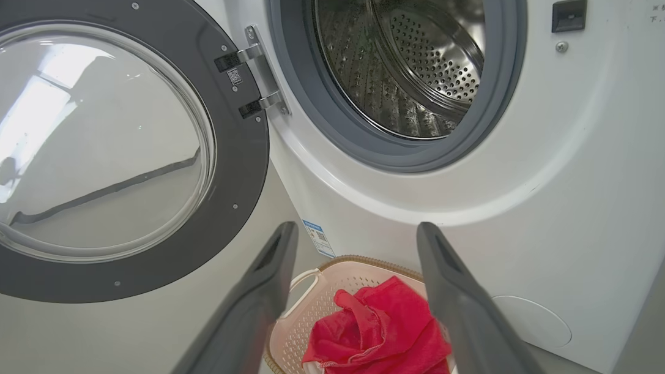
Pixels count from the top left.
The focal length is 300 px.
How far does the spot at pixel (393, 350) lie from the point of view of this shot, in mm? It's 365 mm away.
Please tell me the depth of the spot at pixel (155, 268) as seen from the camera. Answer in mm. 438 mm.
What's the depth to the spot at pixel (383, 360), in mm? Its depth is about 362 mm.
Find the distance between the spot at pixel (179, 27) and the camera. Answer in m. Around 0.366 m.
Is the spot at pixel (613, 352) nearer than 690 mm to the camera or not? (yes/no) Yes.
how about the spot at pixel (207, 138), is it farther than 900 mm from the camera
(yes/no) No.
